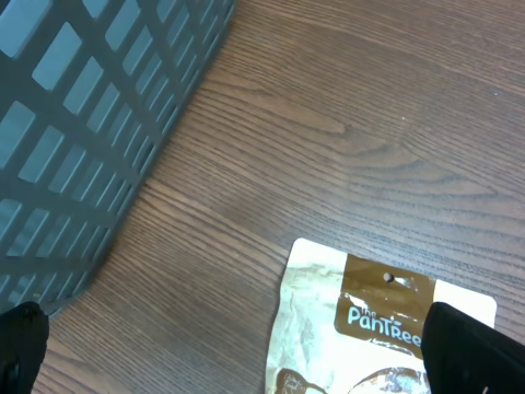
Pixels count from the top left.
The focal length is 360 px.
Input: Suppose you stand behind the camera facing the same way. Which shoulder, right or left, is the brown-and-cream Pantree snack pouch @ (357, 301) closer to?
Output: right
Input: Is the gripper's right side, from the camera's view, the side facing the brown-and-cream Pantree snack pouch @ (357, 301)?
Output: yes
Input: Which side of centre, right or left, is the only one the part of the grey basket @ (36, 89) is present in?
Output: left
